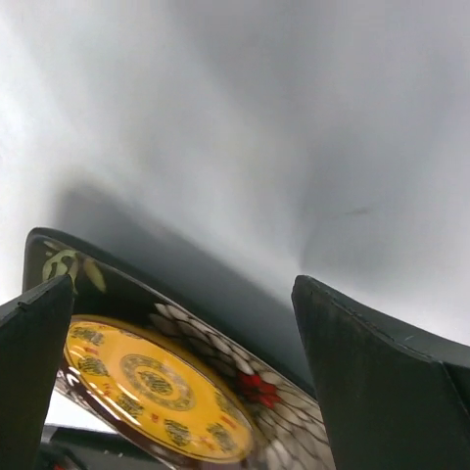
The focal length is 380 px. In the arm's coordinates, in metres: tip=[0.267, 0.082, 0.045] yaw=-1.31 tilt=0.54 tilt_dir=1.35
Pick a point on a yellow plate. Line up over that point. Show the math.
Yellow plate: pixel (152, 377)
Going straight down, the gripper lands at: (210, 238)
Error right in the picture ≈ -0.032 m
Error up in the picture ≈ -0.118 m
Picture right, in the arm's axes = (cos(yaw), sin(yaw)) = (cos(-1.31), sin(-1.31)) = (0.258, -0.966)
Picture up, in the arm's axes = (-sin(yaw), cos(yaw)) = (0.966, 0.258)
Move = error right × picture right + error up × picture up = -0.032 × (0.258, -0.966) + (-0.118) × (0.966, 0.258) = (-0.122, 0.000) m
Target = tip + move = (0.267, 0.082) + (-0.122, 0.000) = (0.145, 0.082) m
Length of the move = √((-0.122)² + 0.000²) = 0.122 m
Lined up already (within 0.02 m)? 0.122 ≥ 0.02, so no
